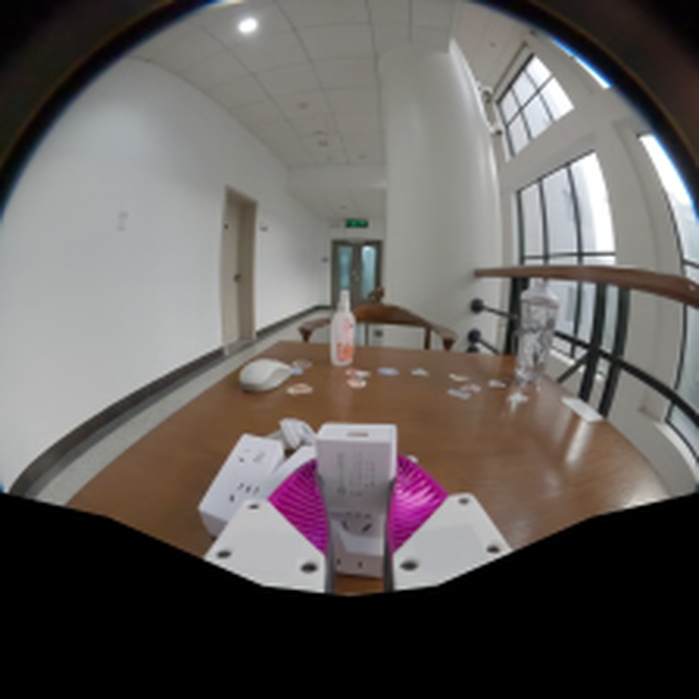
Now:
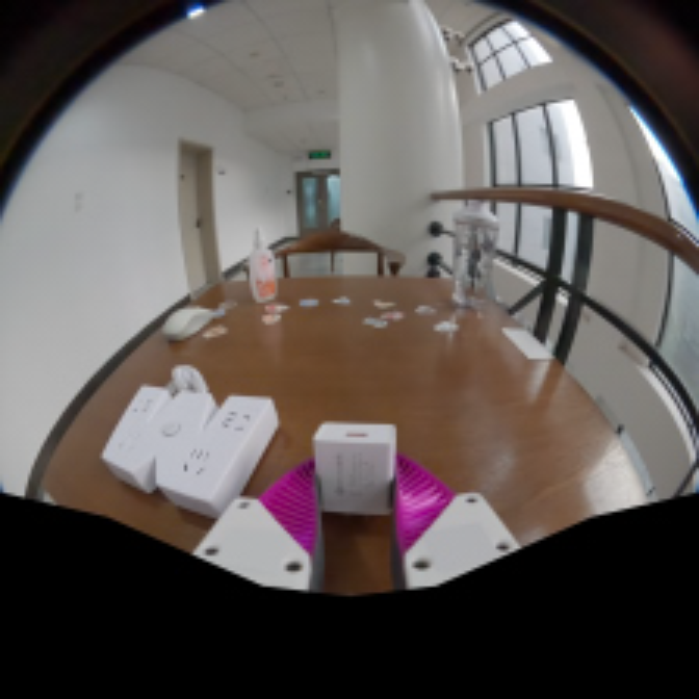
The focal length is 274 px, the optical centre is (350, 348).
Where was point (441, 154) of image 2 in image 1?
[483, 230]
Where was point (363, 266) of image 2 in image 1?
[408, 340]
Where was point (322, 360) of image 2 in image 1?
[425, 426]
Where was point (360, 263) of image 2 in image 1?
[404, 337]
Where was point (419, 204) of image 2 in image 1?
[462, 281]
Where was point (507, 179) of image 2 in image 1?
[535, 251]
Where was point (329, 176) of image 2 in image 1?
[364, 246]
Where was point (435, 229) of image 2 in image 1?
[476, 306]
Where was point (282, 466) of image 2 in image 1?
hidden
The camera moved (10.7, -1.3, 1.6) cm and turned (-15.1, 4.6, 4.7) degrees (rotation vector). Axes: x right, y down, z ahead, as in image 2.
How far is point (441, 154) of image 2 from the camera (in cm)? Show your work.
Same point in image 1: (483, 230)
Lens distortion: too large to triangulate
Depth ≈ 122.2 cm
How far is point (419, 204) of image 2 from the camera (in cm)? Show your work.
Same point in image 1: (462, 281)
Lens distortion: too large to triangulate
Depth ≈ 133.4 cm
